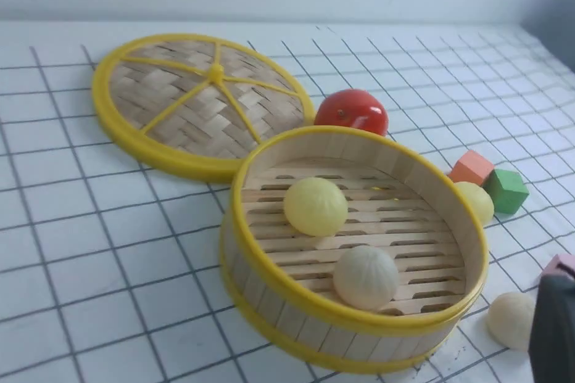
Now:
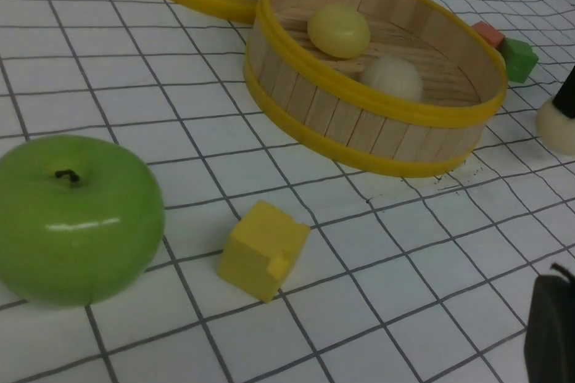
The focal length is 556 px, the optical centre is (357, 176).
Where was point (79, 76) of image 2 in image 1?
[46, 290]
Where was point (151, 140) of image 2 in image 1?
[113, 370]
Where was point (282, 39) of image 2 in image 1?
[252, 248]
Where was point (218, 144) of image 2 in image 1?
[185, 359]
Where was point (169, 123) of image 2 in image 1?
[135, 340]
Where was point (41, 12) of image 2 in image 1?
[11, 207]
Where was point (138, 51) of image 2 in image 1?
[109, 244]
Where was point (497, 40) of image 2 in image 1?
[485, 174]
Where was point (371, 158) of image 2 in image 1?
[344, 361]
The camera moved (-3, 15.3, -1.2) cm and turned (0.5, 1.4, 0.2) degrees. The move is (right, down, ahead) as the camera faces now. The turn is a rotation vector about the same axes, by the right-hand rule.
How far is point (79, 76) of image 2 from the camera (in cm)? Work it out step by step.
Match in image 1: (46, 290)
Lens distortion: small
Corrected for the turn = (46, 290) rotated by (-0.5, -1.4, -0.2) degrees = (28, 298)
Shift in y = 298 − 76 = 222 px
Pixels from centre = 298 − 176 = 122 px
Depth = (focal length × move down − pixels from centre × move ahead) ÷ shift = (556 × 15.3 − 122 × (-1.2)) ÷ 222 = (8506.8 − (-146.4)) ÷ 222 = 8653.2 ÷ 222 = 39.0 cm
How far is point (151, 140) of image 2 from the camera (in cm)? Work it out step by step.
Match in image 1: (113, 370)
Lens distortion: small
Corrected for the turn = (113, 370) rotated by (-0.5, -1.4, -0.2) degrees = (97, 379)
Shift in y = 379 − 140 = 239 px
Pixels from centre = 379 − 176 = 203 px
Depth = (focal length × move down − pixels from centre × move ahead) ÷ shift = (556 × 15.3 − 203 × (-1.2)) ÷ 239 = (8506.8 − (-243.6)) ÷ 239 = 8750.4 ÷ 239 = 36.6 cm
